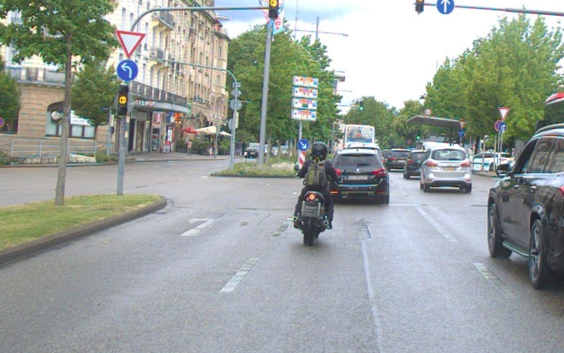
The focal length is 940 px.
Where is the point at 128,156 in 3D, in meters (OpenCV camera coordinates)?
(-11.09, -1.37, 70.32)

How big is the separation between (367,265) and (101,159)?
5401 cm

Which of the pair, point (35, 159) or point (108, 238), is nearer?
point (108, 238)

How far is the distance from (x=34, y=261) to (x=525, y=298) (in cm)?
643

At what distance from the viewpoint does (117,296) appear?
9.74m

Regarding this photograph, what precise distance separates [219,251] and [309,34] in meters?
62.5

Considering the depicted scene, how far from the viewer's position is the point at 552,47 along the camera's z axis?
250 ft

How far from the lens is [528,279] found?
433 inches

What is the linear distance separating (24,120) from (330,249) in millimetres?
60984

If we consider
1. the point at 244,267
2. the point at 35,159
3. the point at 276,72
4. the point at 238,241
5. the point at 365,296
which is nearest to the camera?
the point at 365,296

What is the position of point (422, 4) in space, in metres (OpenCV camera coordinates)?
(4.37, -5.10, 29.04)

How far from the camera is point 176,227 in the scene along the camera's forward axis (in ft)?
58.3

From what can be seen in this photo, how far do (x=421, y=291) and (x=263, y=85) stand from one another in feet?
141

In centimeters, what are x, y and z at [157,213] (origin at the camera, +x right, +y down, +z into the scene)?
(-275, 79, 2165)

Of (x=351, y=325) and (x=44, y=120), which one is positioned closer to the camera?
(x=351, y=325)

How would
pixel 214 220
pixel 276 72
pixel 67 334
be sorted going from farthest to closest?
pixel 276 72, pixel 214 220, pixel 67 334

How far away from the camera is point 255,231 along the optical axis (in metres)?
17.1

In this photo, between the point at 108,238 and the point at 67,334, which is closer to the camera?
the point at 67,334

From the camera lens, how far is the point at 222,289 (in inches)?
410

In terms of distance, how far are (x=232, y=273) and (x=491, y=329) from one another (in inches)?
172

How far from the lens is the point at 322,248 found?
14.6m

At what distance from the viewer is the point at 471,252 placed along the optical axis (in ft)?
45.2

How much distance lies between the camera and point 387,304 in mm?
9316
